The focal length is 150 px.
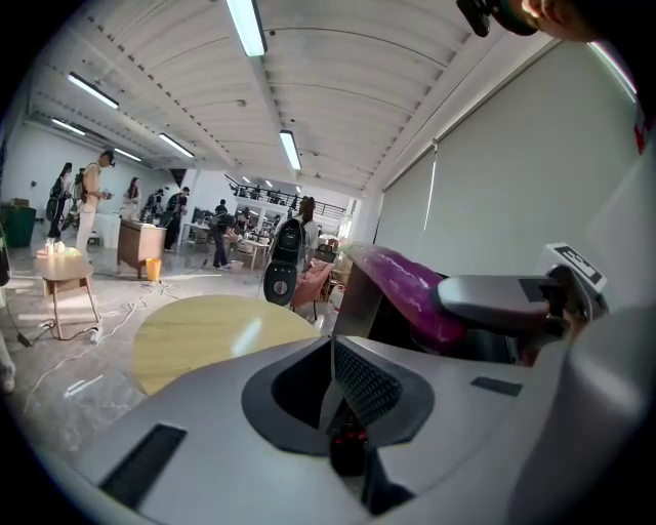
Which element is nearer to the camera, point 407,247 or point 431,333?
point 431,333

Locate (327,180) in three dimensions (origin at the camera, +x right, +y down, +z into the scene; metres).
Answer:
(-0.051, -2.118, 3.852)

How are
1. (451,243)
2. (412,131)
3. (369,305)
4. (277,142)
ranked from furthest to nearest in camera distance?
(277,142)
(412,131)
(451,243)
(369,305)

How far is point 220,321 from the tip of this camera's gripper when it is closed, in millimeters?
528

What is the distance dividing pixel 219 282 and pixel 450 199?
130.42 inches

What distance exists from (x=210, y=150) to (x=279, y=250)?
377.9 cm

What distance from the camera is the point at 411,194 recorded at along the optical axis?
1.822m

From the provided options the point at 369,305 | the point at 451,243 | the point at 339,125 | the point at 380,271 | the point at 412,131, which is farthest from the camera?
the point at 339,125

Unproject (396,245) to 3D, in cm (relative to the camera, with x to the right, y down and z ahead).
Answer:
(91.3, -20.2, 201.2)

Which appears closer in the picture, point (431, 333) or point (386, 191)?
point (431, 333)

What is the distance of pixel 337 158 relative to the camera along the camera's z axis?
9.165 feet

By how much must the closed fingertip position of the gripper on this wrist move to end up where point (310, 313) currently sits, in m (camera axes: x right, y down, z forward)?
(-0.300, 0.748, 2.142)

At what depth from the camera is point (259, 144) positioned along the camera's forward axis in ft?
8.610

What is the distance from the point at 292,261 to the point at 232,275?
2146 millimetres

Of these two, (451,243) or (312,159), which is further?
(312,159)

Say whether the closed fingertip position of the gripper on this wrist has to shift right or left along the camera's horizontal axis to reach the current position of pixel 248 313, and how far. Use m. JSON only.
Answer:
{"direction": "left", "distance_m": 0.329}

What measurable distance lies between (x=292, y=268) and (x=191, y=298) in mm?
969

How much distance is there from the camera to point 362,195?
12.966 feet

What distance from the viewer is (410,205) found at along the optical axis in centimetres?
180.7

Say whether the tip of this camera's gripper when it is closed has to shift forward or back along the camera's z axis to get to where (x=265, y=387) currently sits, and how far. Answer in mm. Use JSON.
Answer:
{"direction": "back", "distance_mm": 52}

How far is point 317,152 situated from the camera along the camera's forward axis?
2707 millimetres

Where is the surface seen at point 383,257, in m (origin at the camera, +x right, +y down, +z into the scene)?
(0.055, -0.002, 0.151)

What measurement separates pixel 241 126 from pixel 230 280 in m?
2.870

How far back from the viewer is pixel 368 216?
3.041 meters

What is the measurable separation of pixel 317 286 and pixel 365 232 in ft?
5.333

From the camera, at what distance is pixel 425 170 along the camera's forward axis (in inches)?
59.73

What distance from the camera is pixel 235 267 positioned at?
3060 millimetres
